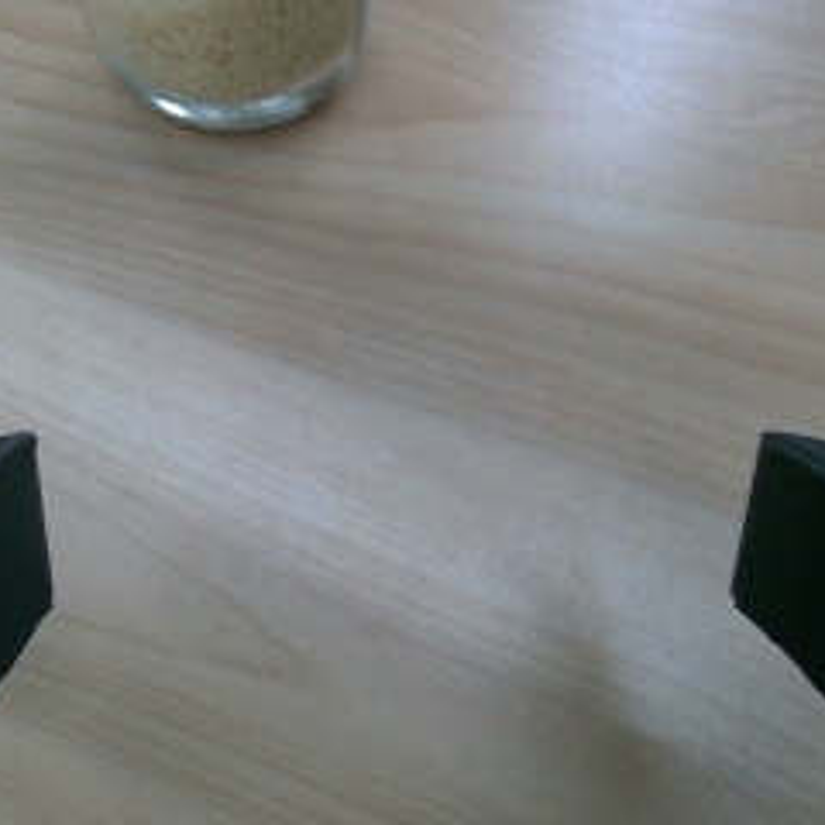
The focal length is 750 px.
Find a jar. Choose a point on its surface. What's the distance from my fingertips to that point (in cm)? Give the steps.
Where the fingertips would meet: at (387, 469), depth ≈ 11.2 cm
Jar: at (232, 63), depth ≈ 14.0 cm
Forward = object depth − fingertip depth = 14.0 − 11.2 = 2.8 cm
Right of the fingertips ≈ -2.7 cm
Down from the fingertips ≈ -7.4 cm
Straight-line distance = √(forward² + right² + down²) = √(2.8² + (-2.7)² + (-7.4)²) = 8.4 cm
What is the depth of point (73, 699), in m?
0.112
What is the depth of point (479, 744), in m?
0.112
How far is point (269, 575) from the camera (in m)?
0.122
